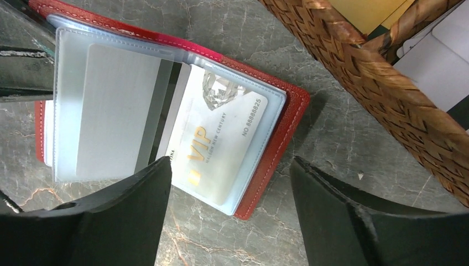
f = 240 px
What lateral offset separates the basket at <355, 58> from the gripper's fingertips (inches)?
1.8 inches right
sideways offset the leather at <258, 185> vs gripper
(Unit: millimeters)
17 millimeters right
